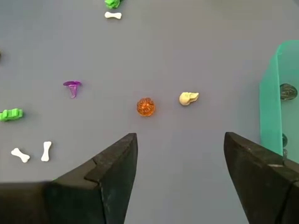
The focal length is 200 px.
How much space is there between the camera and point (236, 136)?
3.77 inches

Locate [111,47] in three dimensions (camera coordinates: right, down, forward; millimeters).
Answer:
(-54, -94, 299)

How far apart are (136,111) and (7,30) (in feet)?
0.859

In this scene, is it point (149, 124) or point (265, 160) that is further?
point (149, 124)

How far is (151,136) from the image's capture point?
254 mm

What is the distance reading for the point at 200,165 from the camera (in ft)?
0.771

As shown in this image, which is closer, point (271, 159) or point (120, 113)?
point (271, 159)

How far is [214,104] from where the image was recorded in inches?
9.92

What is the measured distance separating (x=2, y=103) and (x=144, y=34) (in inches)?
8.95

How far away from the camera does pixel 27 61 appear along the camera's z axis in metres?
0.316

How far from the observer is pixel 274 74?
0.638 feet

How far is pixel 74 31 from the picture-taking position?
0.318 m

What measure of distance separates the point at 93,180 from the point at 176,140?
7.58 inches

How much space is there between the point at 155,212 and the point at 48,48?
27.8cm

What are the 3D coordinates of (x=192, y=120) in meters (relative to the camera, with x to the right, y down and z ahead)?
(0.054, 0.010, 0.251)

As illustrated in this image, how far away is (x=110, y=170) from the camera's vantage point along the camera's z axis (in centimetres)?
6.8

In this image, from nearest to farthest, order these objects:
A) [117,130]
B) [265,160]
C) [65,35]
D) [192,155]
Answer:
[265,160] < [192,155] < [117,130] < [65,35]
